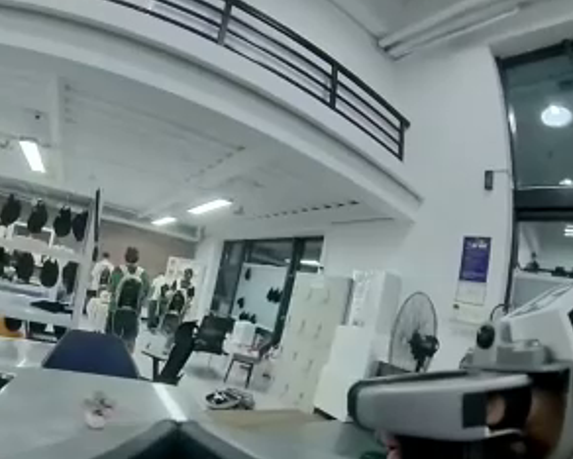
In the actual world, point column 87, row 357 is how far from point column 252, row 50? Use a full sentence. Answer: The straight-line distance between point column 87, row 357 and point column 252, row 50 is 2.80 m.
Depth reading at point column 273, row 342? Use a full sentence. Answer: In this image, the depth of point column 273, row 342 is roughly 4.73 m.
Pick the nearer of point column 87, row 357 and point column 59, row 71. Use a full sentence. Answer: Between point column 87, row 357 and point column 59, row 71, the one more in the foreground is point column 87, row 357.
